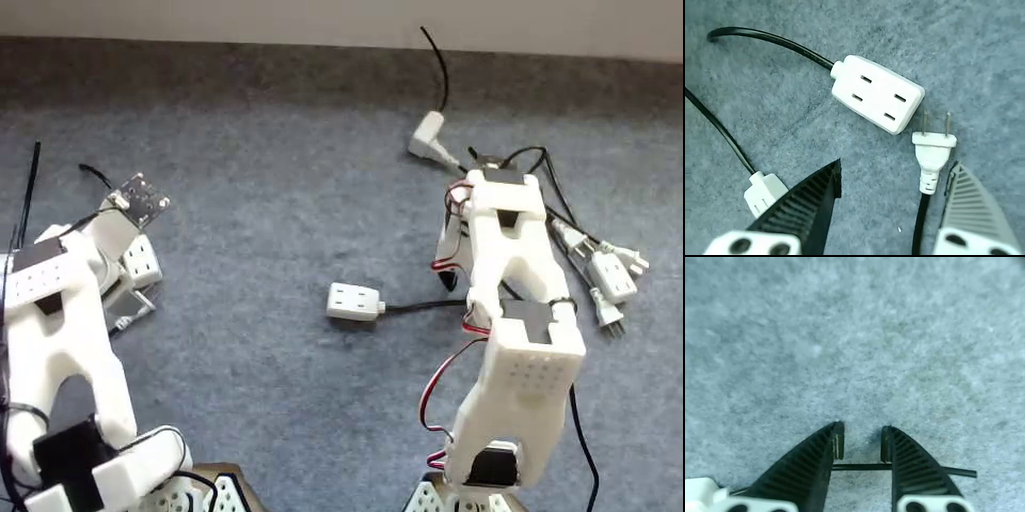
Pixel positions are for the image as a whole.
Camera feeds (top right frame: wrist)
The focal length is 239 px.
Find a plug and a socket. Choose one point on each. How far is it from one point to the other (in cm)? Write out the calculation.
Plug: at (933, 152), depth ≈ 14.3 cm
Socket: at (879, 100), depth ≈ 13.7 cm
Offset in the image plane ≈ 4.4 cm
Depth offset = 14.3 − 13.7 = 0.6 cm
Total distance = √(offset in the image plane² + depth offset²) = √(4.4² + 0.6²) = 4.4 cm
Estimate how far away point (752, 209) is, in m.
0.199
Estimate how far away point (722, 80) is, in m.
0.206
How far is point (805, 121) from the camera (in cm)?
18.5
